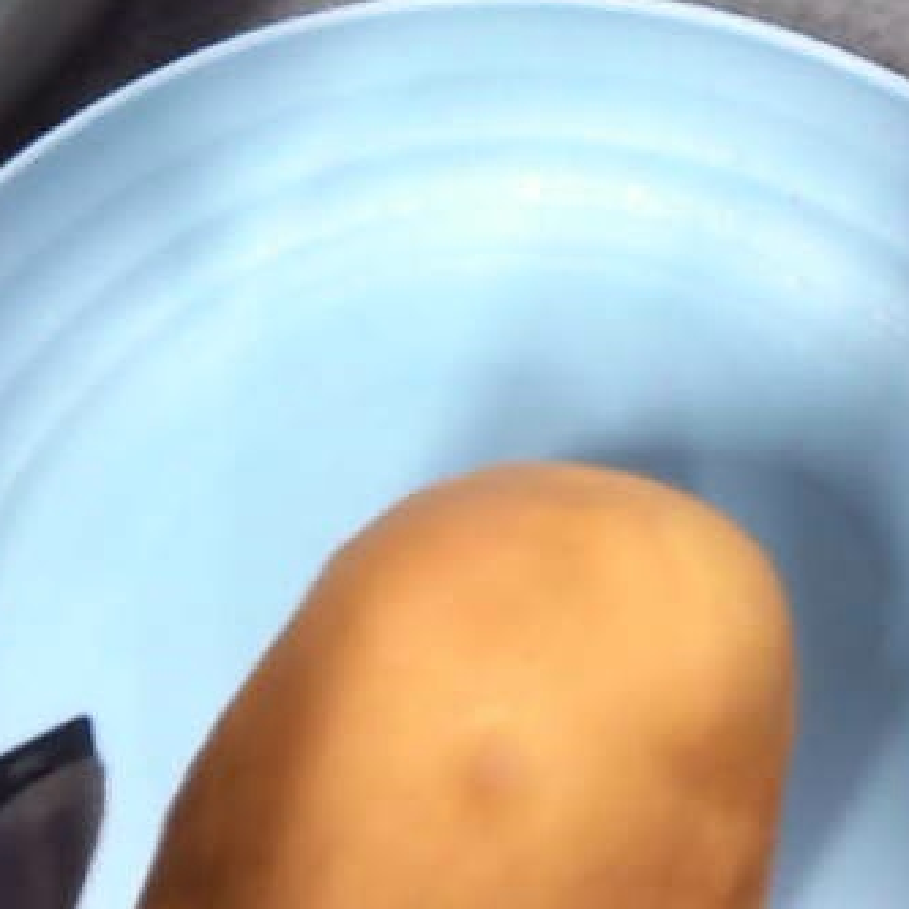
Operator: How would you describe where the plate near [378, 249] is, relative to the fingers, on all three gripper axes? Report lengths in metres.
Robot: left by 0.019 metres, then up by 0.045 metres, then forward by 0.058 metres
Operator: How big is the sideways gap from the hand to the potato, and which way? Report lengths in metres.
Robot: left by 0.004 metres
Operator: i need the depth for the potato
Report lengths in metres.
Robot: 0.107 metres
